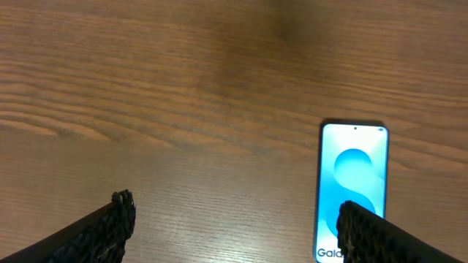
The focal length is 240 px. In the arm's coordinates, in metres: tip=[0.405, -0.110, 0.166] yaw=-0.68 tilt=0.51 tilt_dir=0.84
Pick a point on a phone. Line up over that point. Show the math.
Phone: at (353, 143)
Going straight down, the gripper lands at: (230, 169)
Gap right in the picture: about 0.135 m
Gap up in the picture: about 0.030 m
Picture right, in the arm's axes = (cos(yaw), sin(yaw)) = (cos(-0.68), sin(-0.68)) = (0.778, -0.629)
Picture up, in the arm's axes = (-sin(yaw), cos(yaw)) = (0.629, 0.778)
Move = gap right * picture right + gap up * picture up = 0.135 * (0.778, -0.629) + 0.030 * (0.629, 0.778) = (0.124, -0.062) m
New position = tip + move = (0.405, -0.110) + (0.124, -0.062) = (0.529, -0.172) m
Distance to move = sqrt(0.124^2 + (-0.062)^2) = 0.139 m
Lined up already (within 0.02 m)? 0.139 >= 0.02, so no
